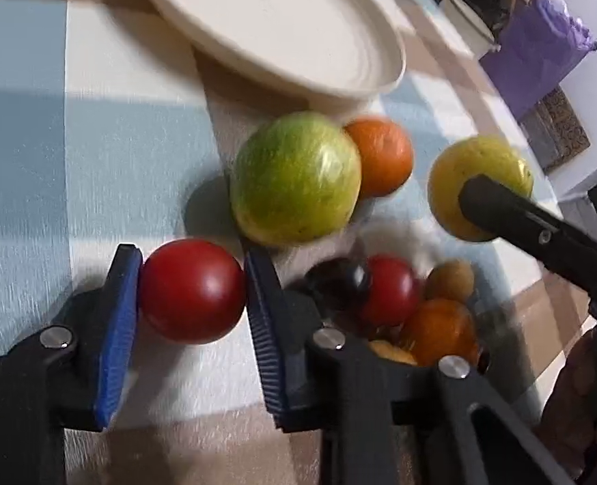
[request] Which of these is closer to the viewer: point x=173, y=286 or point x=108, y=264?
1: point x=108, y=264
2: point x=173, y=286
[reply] 2
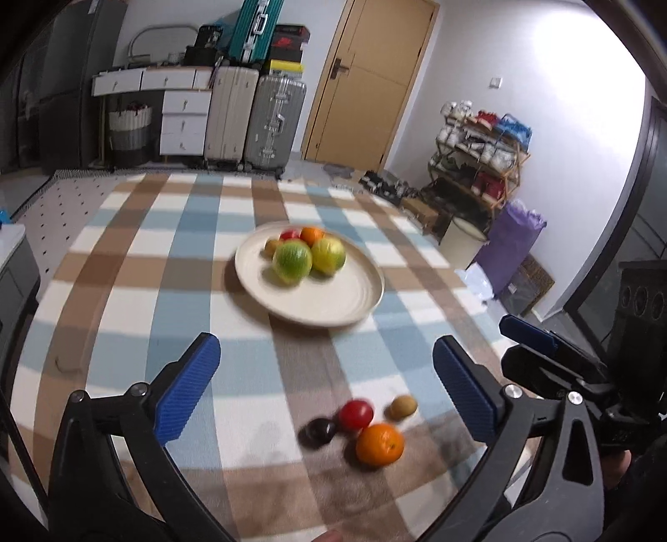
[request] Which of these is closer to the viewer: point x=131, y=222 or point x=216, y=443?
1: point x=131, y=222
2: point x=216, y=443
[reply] 2
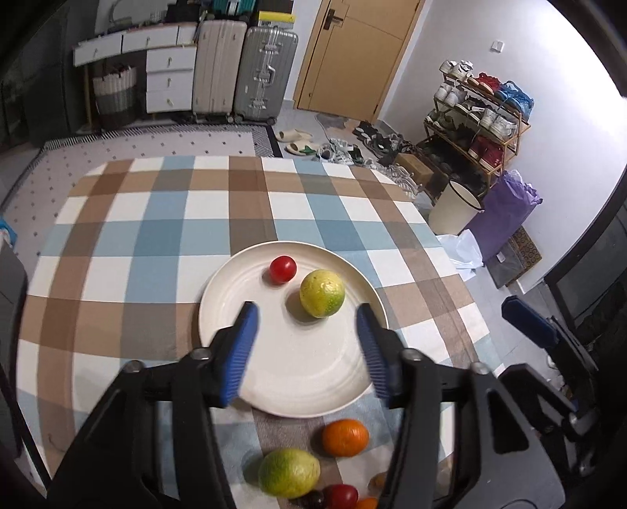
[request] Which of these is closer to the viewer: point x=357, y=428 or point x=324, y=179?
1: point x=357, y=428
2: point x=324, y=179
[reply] 1
